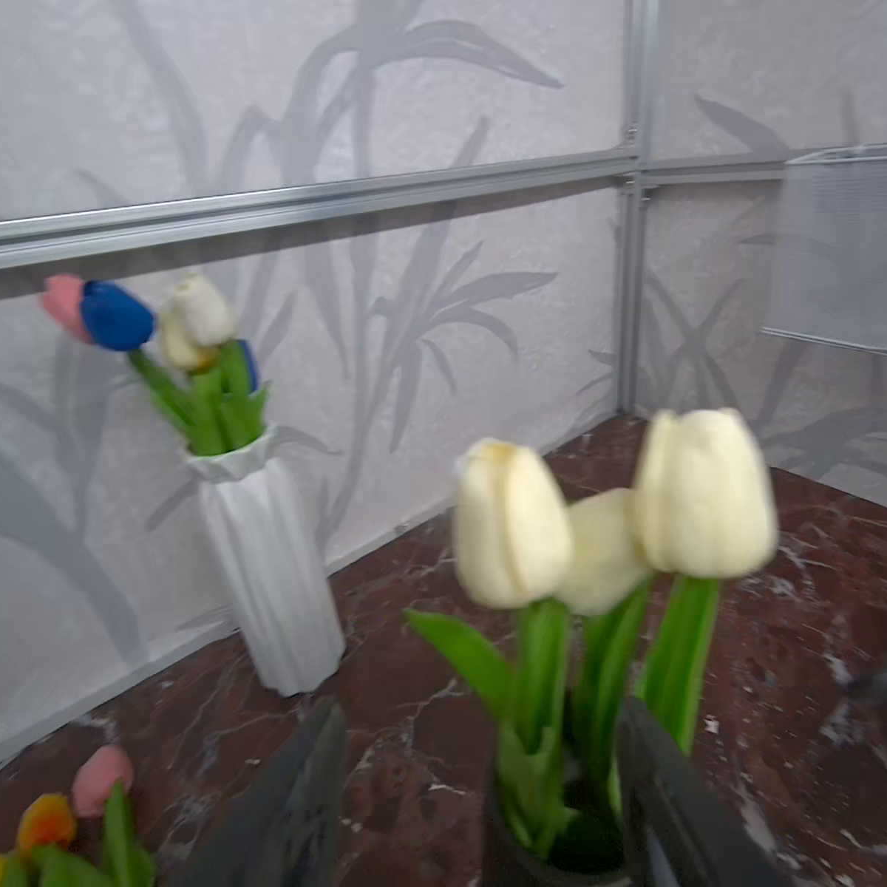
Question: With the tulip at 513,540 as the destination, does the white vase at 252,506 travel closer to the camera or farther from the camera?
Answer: closer

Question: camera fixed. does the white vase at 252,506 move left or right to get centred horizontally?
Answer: right

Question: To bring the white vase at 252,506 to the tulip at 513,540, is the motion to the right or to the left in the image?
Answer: right

